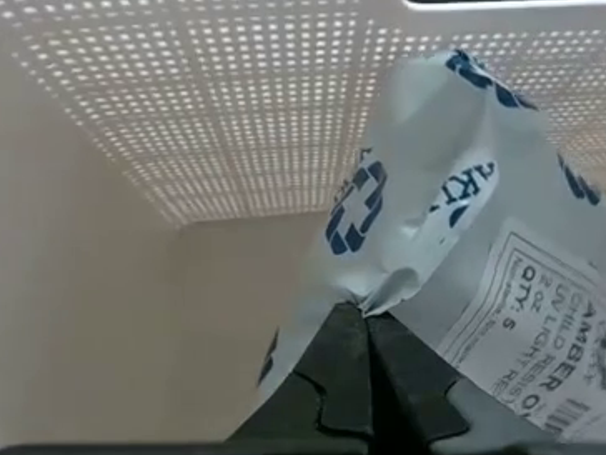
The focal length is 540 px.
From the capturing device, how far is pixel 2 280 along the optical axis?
0.138 meters

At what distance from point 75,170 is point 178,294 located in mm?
95

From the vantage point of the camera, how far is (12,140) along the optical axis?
0.144 meters

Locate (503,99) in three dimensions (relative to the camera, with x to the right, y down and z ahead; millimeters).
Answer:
(41, -26, 110)

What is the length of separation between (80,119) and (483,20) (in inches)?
4.81

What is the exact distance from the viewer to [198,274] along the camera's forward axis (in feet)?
0.858

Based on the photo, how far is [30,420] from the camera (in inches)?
5.74

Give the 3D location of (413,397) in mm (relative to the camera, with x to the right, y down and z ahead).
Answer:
(14, 22, 68)

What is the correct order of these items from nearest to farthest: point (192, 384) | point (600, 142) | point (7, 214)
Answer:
point (7, 214) < point (600, 142) < point (192, 384)

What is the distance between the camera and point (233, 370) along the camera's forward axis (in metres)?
0.251

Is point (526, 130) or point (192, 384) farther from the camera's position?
point (192, 384)

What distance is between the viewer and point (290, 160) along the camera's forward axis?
223mm

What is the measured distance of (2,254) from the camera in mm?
139

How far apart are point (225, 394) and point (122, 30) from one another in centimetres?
17.0

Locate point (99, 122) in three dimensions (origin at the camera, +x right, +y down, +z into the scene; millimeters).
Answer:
(-65, -34, 176)

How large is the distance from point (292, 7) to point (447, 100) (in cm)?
4.8

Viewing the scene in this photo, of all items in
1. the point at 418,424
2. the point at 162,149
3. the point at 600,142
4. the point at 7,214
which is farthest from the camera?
the point at 600,142

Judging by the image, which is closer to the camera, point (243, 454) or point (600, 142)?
point (243, 454)

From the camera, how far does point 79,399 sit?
17.6 cm

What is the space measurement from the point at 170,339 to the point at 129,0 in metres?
0.167

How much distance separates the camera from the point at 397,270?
101mm
